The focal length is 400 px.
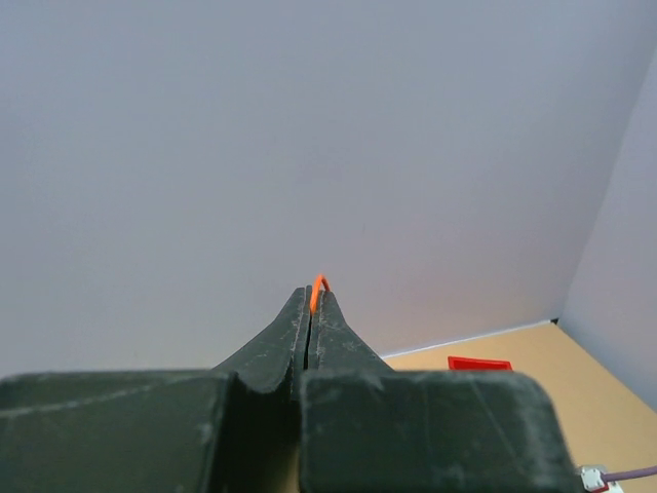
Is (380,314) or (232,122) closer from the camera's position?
(232,122)

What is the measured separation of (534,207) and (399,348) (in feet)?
1.353

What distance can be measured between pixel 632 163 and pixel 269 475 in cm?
94.7

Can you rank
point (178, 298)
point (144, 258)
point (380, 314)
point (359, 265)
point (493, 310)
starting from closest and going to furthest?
point (144, 258)
point (178, 298)
point (359, 265)
point (380, 314)
point (493, 310)

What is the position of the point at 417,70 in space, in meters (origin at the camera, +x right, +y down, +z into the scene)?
(0.129, -0.273, 0.599)

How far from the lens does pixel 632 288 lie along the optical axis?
80.8 cm

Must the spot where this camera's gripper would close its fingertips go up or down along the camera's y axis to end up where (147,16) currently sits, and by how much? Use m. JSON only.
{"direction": "up", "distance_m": 0.297}

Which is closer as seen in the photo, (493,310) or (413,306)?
(413,306)

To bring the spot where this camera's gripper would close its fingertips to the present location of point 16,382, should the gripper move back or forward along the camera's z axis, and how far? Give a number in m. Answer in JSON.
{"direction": "back", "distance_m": 0.116}

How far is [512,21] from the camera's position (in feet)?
1.969

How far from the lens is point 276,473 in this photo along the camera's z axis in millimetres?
65

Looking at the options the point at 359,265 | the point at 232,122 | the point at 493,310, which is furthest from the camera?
the point at 493,310

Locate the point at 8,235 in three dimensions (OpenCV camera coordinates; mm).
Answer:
(-457, -24, 563)

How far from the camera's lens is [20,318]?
0.634 m

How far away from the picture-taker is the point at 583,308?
934mm

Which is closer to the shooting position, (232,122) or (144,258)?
(232,122)

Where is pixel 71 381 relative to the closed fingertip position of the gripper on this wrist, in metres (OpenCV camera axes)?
(-0.016, -0.005, -0.116)

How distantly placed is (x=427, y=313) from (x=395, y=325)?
0.247 feet

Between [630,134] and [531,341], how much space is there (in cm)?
48.2

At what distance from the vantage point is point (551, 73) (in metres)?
0.663

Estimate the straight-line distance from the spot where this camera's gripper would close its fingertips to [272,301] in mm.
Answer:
614

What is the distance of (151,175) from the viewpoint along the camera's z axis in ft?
1.883

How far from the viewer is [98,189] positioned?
56.3 centimetres

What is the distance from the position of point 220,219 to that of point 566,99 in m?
0.628

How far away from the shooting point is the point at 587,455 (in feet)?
2.278

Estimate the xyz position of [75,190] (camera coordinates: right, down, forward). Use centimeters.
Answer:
(-35.7, -8.6, 55.5)

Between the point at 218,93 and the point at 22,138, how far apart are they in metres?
0.253
